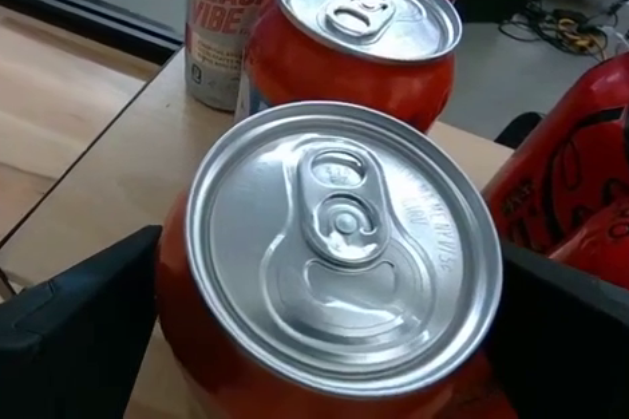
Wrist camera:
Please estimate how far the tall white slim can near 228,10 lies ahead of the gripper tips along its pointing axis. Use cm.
around 12 centimetres
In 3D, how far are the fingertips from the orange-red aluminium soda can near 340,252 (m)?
around 0.04 metres
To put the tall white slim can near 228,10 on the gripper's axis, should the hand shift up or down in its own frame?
up
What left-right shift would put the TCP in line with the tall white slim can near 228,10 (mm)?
left by 34 millimetres
